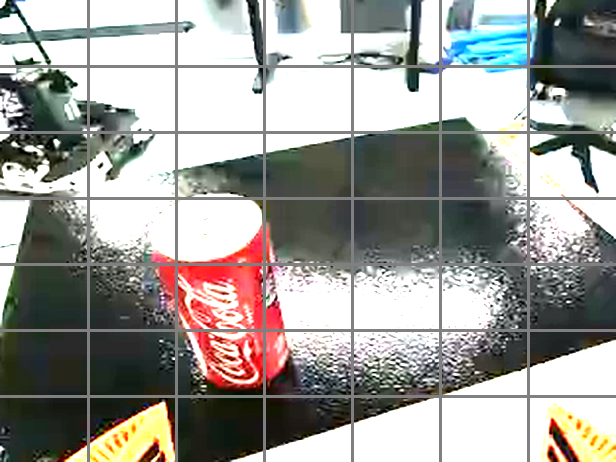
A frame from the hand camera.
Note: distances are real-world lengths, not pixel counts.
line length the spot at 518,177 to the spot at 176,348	13 inches
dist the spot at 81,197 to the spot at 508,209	15 inches
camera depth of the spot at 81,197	19 inches
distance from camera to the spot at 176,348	12 inches
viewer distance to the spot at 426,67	114 inches
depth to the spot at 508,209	16 inches
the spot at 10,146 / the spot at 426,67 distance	85 inches
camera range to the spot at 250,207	10 inches
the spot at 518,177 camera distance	17 inches
